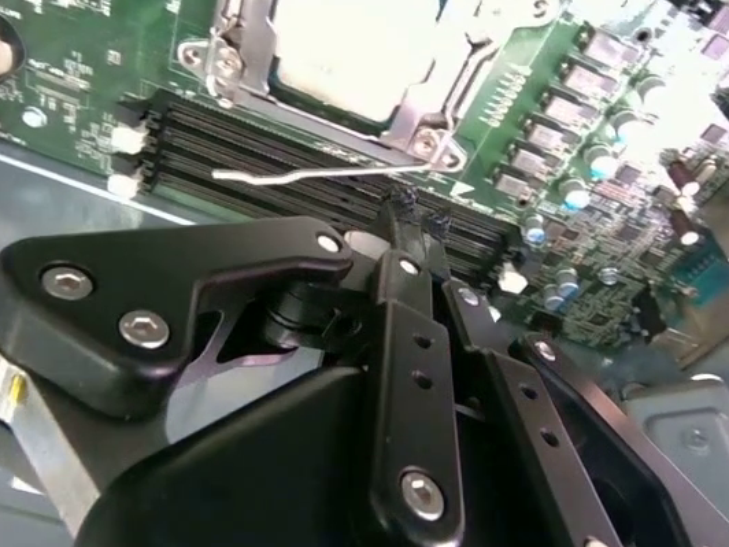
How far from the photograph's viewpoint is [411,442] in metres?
0.069

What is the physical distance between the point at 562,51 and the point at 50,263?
152 mm

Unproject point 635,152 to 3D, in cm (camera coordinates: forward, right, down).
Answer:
(18.4, 9.2, -4.1)

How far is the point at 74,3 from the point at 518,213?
16.6 cm

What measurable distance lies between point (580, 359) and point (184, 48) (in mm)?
205

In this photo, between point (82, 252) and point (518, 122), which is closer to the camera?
point (82, 252)

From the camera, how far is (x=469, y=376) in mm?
102

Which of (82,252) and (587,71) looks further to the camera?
(587,71)

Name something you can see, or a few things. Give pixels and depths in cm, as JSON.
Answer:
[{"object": "locking lever", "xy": [303, 176], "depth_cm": 20.1}, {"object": "cpu cover", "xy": [245, 15], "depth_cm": 16.0}]

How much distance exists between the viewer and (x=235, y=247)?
0.096 m

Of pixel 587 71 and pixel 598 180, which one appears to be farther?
pixel 598 180

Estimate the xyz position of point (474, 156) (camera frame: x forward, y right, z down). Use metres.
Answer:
(0.191, 0.039, -0.041)

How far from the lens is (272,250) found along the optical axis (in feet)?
0.331

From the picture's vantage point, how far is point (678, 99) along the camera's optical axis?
17.0cm

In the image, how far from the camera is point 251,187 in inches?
8.15

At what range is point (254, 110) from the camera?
18.5 cm

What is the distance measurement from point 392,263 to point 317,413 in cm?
4.8

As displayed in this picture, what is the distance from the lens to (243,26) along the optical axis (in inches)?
6.40
